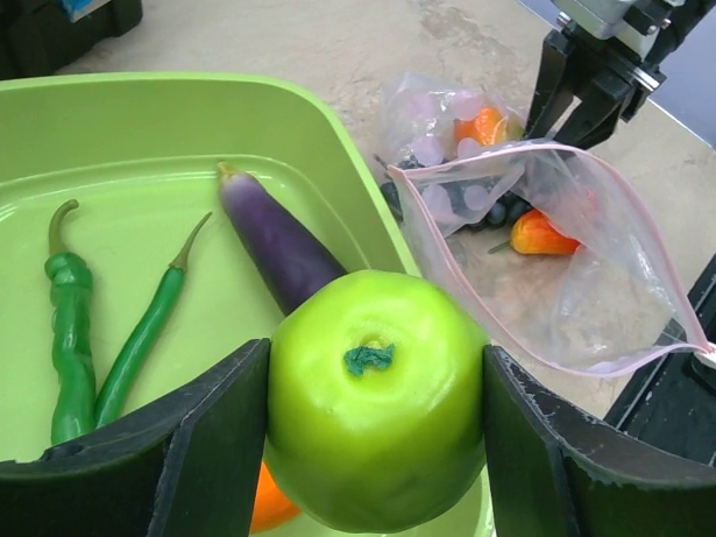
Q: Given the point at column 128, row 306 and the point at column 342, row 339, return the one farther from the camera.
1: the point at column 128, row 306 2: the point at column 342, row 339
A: 1
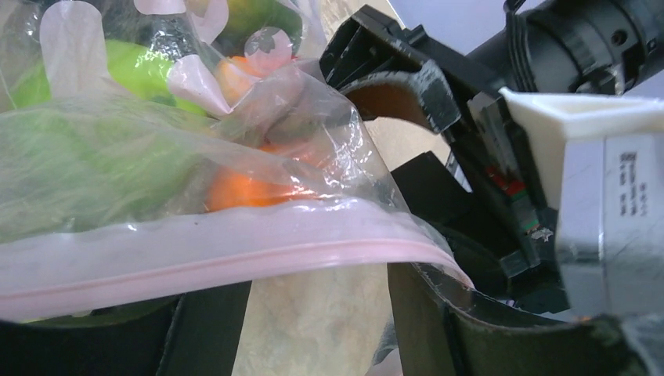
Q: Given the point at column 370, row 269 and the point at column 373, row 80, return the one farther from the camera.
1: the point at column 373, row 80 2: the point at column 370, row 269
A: 2
